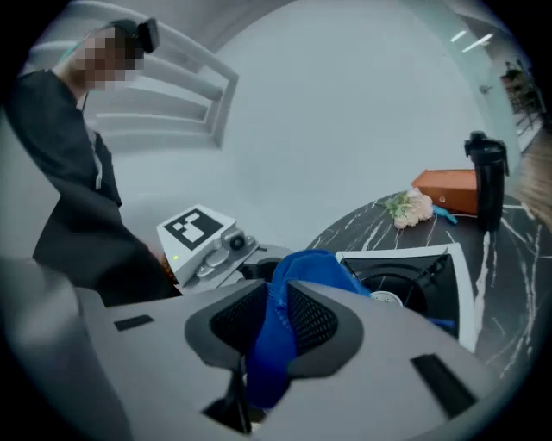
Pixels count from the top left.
From the lens, pixel x=385, y=225 is about 38.3 cm away.
Depth comparison of pixel x=361, y=239 and pixel x=374, y=242: the farther is pixel x=361, y=239.
Pixel x=366, y=277 sits 19.0 cm from the camera.
Looking through the camera, pixel x=250, y=299 is about 8.2 cm away.
Along the camera's viewing axis, pixel x=389, y=230 is 34.9 cm out.
The picture puts pixel x=228, y=280 at a depth of 11.4 cm.
The vector from pixel x=366, y=277 to pixel x=385, y=225 has a length of 30.9 cm.
The distance separating pixel x=389, y=230 and pixel x=361, y=239 is roughly 9.8 cm.
